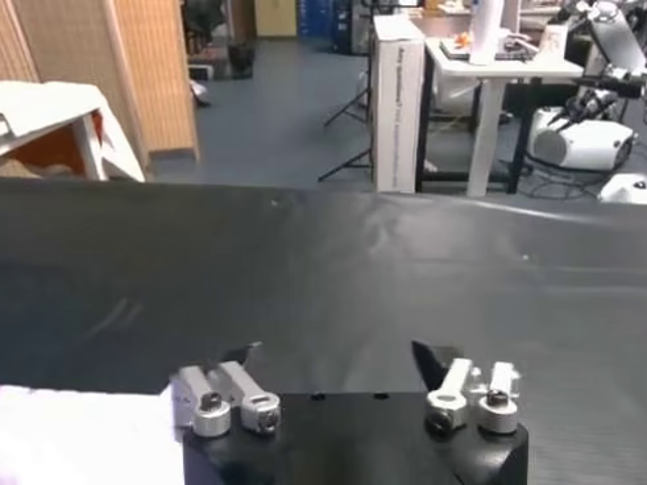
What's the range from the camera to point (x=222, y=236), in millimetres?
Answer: 474 mm
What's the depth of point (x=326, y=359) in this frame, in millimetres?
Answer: 325 mm
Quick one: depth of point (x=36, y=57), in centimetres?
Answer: 207.6 cm
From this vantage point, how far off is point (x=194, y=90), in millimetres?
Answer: 4066 mm
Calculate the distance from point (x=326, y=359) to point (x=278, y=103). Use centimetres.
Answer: 381.4 cm
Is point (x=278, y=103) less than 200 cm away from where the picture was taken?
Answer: no
